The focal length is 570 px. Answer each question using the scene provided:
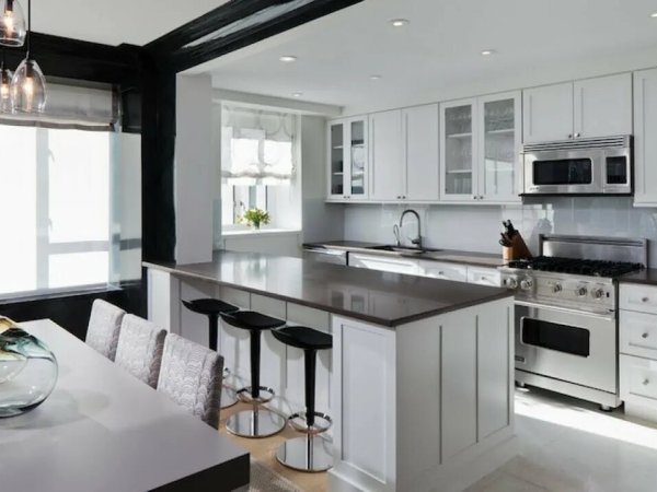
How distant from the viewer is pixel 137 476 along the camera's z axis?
1.24m

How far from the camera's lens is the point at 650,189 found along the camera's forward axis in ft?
12.2

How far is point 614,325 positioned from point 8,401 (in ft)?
10.8

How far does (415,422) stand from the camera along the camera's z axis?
7.69 feet

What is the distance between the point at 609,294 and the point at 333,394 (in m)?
2.00

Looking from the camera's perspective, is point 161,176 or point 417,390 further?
point 161,176

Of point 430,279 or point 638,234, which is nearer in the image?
point 430,279

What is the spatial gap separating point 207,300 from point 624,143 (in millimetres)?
2848

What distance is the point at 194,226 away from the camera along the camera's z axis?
403 cm

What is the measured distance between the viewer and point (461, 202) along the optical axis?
4.72 meters

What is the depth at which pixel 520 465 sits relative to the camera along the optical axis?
2853 millimetres

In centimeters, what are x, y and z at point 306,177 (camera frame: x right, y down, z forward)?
(-23, -69, 570)

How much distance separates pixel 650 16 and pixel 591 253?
1770 millimetres

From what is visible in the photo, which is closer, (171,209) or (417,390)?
(417,390)

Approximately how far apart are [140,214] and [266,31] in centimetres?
171

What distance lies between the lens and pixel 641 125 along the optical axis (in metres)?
3.69

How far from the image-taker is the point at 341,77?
168 inches

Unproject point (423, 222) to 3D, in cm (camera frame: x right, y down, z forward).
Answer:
(88, -22, 537)

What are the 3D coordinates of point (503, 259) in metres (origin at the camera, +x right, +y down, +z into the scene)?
(1.35, 0.11, 4.47)

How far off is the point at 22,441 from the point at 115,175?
2968 millimetres

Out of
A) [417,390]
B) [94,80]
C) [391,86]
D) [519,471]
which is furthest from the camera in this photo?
[391,86]

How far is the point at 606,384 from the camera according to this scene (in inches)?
140

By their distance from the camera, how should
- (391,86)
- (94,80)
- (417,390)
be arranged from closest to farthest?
(417,390), (94,80), (391,86)
